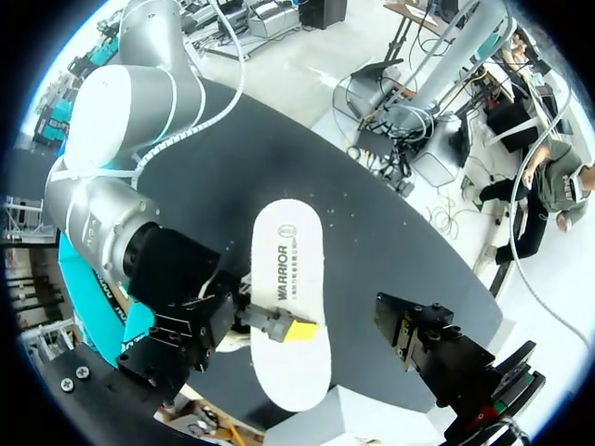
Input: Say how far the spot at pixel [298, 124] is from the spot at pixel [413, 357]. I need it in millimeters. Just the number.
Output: 387
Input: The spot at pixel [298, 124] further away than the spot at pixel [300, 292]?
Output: Yes
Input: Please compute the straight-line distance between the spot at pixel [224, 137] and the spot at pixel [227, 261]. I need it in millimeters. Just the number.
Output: 249
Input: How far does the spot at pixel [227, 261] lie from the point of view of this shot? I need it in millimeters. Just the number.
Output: 335
